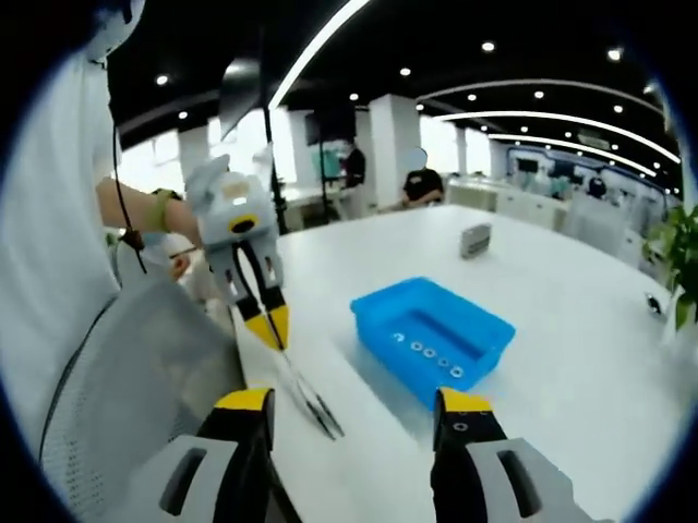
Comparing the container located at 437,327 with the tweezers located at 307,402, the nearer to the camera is the tweezers.
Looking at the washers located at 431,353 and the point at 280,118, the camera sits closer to the washers located at 431,353.
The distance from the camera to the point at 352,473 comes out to 14.1 centimeters.
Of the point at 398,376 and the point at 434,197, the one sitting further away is the point at 434,197.
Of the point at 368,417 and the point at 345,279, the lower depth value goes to the point at 368,417.
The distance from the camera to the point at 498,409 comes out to 17.2 centimeters.
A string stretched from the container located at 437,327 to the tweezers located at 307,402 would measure 19.3 centimeters.
